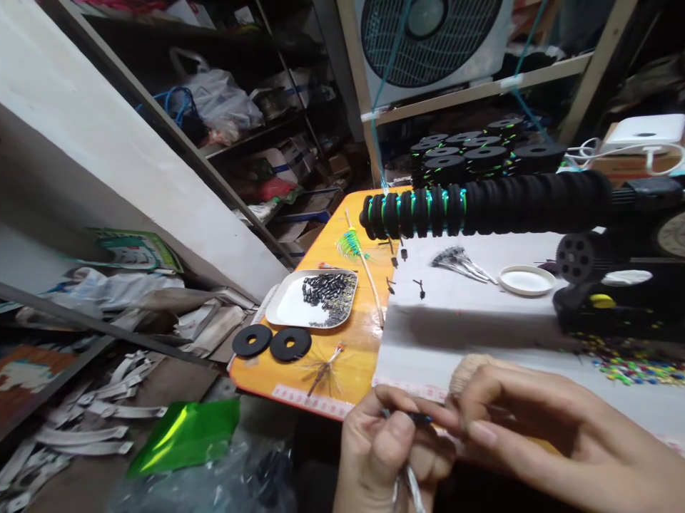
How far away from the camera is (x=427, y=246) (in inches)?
15.62

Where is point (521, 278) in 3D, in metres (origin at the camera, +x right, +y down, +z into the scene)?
(0.222, 0.036, 0.294)

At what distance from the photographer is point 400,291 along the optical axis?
322 mm

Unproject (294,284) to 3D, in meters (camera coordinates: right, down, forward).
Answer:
(-0.087, 0.066, 0.407)

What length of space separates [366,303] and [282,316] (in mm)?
138

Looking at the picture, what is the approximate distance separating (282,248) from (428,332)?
0.946m

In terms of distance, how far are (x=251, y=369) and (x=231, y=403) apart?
2.504 feet

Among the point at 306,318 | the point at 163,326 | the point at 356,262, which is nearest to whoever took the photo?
the point at 306,318

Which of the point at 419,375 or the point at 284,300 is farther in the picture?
the point at 284,300

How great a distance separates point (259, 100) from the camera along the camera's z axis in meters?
1.072

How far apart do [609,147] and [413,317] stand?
45.0cm

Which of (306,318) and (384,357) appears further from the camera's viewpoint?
(306,318)

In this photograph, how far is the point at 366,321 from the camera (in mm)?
313

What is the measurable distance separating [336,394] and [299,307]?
0.519 feet

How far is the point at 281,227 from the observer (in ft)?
4.732

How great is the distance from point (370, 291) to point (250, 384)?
22.4 centimetres

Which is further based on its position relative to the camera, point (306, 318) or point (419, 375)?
point (306, 318)

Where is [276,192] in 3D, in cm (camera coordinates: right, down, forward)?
(-34.0, -44.0, 114.7)

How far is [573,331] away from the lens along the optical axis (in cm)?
23.7

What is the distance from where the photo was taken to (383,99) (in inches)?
20.60

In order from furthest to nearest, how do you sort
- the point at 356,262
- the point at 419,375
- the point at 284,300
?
the point at 356,262, the point at 284,300, the point at 419,375

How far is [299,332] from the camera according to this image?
312 millimetres

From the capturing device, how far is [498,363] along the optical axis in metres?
0.162
